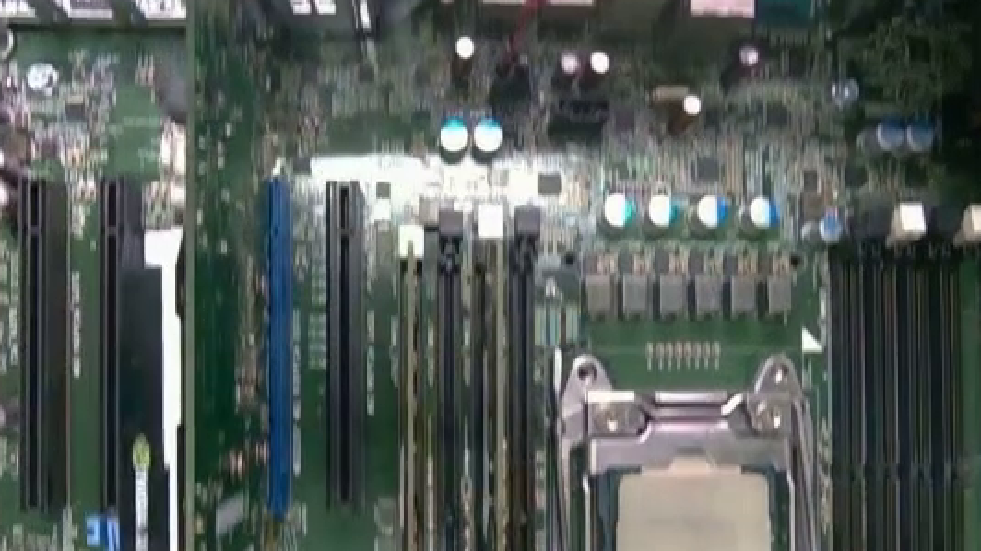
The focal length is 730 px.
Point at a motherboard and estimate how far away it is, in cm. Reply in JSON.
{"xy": [299, 352], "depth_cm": 20.4}
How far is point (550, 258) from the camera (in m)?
0.208
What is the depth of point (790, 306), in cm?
20.4
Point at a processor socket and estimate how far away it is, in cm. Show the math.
Pixel: (685, 498)
Edge pixels: (554, 525), (814, 525)
Size in the image = 814 - 554 = 260 px
True size ≈ 7.4 cm
Depth = focal length × true size / size in the image = 730 × 7.4 / 260 = 20.8 cm
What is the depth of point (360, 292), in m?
0.203
